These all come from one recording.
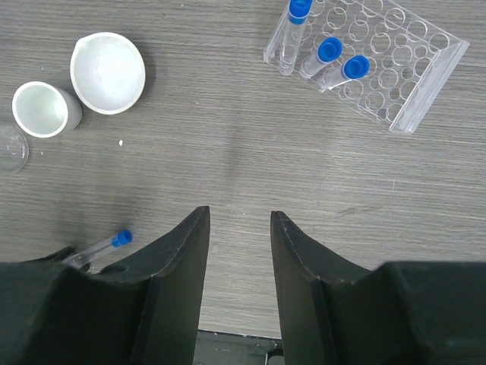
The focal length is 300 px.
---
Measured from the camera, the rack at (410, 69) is 0.251 metres away.
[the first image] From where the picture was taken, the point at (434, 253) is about 0.284 metres away.
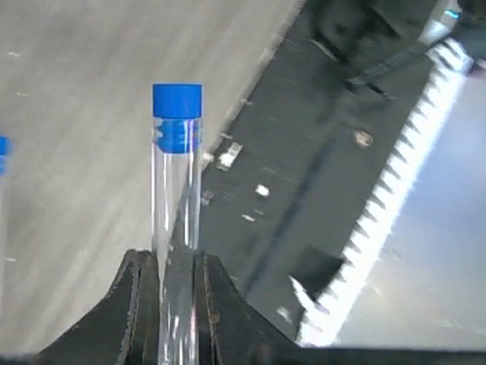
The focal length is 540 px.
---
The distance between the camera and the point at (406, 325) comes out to 0.362 metres.
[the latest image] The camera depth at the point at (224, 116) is 0.293 metres.
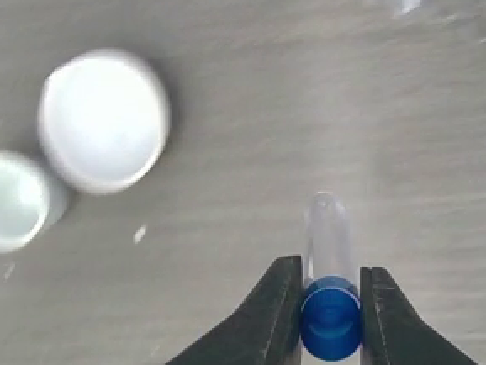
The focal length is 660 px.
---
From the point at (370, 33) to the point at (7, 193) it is 0.199 metres.
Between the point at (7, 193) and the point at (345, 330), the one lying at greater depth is the point at (7, 193).
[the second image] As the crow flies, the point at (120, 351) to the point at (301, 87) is 0.259 metres.
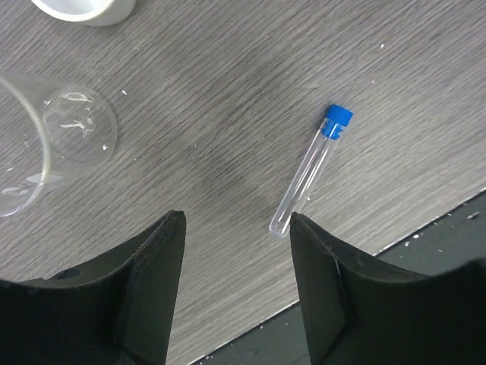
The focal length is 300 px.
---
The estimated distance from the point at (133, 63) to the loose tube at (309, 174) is 0.118 metres.
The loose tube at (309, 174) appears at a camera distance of 0.178 metres.
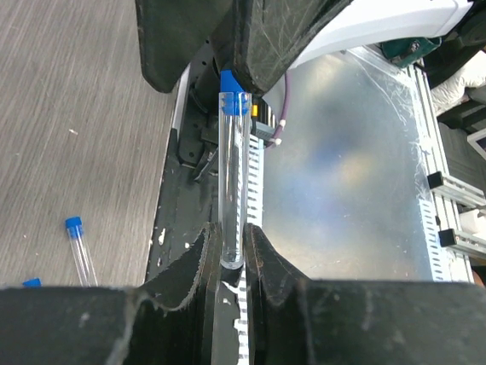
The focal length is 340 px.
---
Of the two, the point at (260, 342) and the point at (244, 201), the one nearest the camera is the point at (260, 342).
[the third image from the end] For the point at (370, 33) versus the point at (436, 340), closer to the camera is the point at (436, 340).
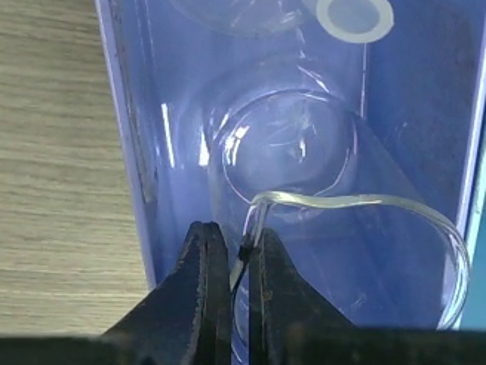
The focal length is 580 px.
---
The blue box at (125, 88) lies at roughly 0.110 metres from the camera.
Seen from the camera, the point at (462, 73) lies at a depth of 0.120 metres.
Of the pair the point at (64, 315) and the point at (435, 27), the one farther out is the point at (64, 315).
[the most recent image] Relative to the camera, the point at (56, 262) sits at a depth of 0.211 metres.
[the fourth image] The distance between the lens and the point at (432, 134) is 0.170 metres.
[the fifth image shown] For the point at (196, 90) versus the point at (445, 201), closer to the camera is the point at (196, 90).
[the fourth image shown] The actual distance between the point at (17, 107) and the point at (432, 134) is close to 0.241 metres.
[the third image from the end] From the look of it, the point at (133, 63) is 0.164 metres from the camera.
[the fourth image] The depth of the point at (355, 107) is 0.168 metres.
